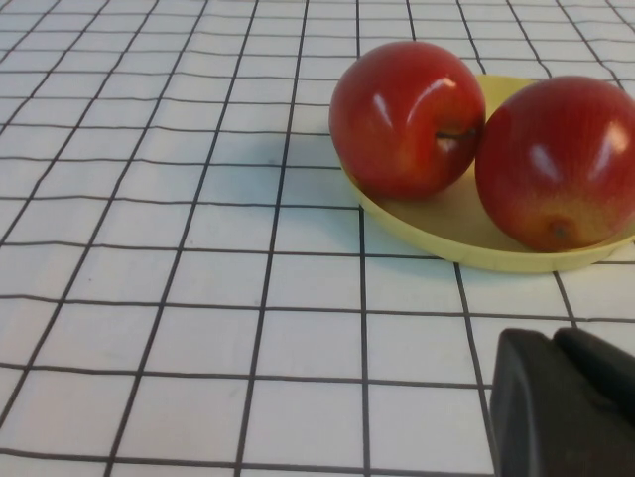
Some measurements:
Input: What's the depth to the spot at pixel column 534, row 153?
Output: It's about 0.273 m away.
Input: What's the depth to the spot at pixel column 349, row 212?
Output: It's about 0.347 m away.
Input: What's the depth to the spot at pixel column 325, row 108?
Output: It's about 0.438 m away.
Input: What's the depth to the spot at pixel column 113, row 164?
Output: It's about 0.388 m away.
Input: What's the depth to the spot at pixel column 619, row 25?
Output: It's about 0.542 m away.
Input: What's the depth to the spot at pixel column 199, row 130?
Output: It's about 0.418 m away.
